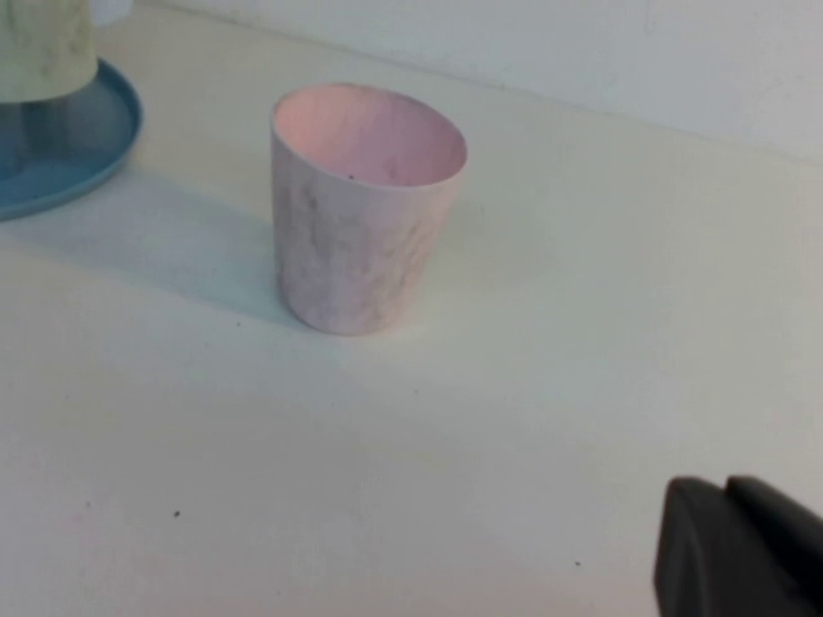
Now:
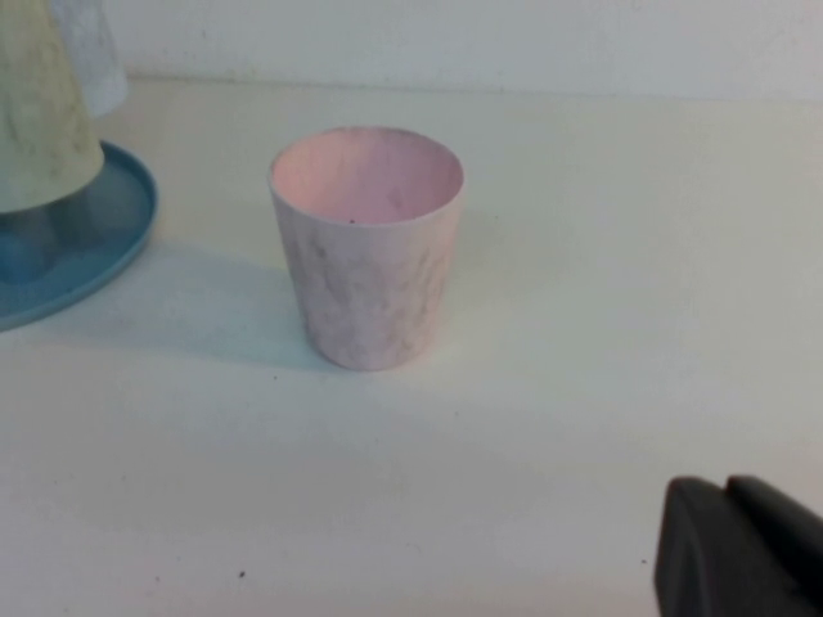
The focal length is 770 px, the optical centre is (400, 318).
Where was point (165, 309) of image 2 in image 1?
[134, 235]
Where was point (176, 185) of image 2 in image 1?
[163, 115]
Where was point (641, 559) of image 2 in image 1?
[576, 562]
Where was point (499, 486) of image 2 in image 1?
[449, 469]
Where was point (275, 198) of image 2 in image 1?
[275, 139]
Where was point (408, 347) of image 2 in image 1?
[379, 318]
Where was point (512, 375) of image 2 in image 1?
[476, 364]
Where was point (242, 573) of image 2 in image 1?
[177, 513]
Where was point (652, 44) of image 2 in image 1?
[657, 71]
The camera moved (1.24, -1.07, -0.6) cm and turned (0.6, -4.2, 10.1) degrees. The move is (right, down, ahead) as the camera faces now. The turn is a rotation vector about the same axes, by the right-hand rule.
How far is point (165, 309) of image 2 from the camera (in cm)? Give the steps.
Match in image 1: (134, 235)
Lens distortion: small
Without the rotation = (134, 235) rotated by (-0.6, 4.2, -10.1) degrees = (186, 287)
Disparity in y = 287 − 309 = -22 px
Pixels from centre = 287 − 318 = -31 px
Depth = (focal length × move down − pixels from centre × move ahead) ÷ disparity = (770 × (-1.07) − (-31) × (-0.6)) ÷ (-22) = (-823.9 − 18.6) ÷ (-22) = -842.5 ÷ (-22) = 38.3 cm
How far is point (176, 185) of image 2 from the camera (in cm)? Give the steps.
Match in image 1: (163, 115)
Lens distortion: small
Without the rotation = (163, 115) rotated by (-0.6, 4.2, -10.1) degrees = (194, 166)
Disparity in y = 166 − 185 = -19 px
Pixels from centre = 166 − 318 = -152 px
Depth = (focal length × move down − pixels from centre × move ahead) ÷ disparity = (770 × (-1.07) − (-152) × (-0.6)) ÷ (-19) = (-823.9 − 91.2) ÷ (-19) = -915.1 ÷ (-19) = 48.2 cm
